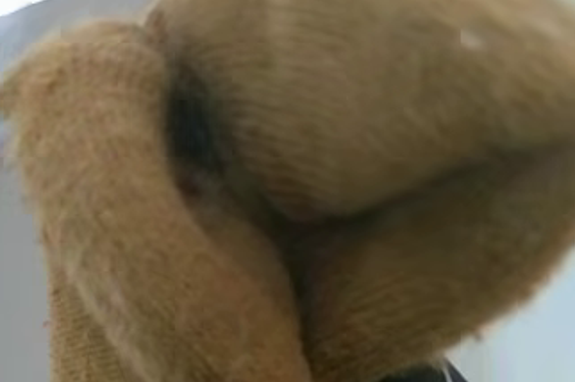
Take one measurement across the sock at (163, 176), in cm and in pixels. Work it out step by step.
Physical span ≈ 4.7 cm
Opposite edges: (28, 50), (381, 379)
Apparent span = sqrt((381 - 28)^2 + (379 - 50)^2) = 483 px
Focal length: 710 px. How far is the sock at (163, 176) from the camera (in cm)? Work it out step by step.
Distance from the camera = focal length * physical span / apparent span = 710 * 4.7 / 483 = 6.9 cm
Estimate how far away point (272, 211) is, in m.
0.068
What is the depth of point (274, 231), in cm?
6.9
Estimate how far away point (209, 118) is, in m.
0.068
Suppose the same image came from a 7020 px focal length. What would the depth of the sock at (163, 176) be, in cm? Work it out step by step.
Distance from the camera = focal length * physical span / apparent span = 7020 * 4.7 / 483 = 68.3 cm
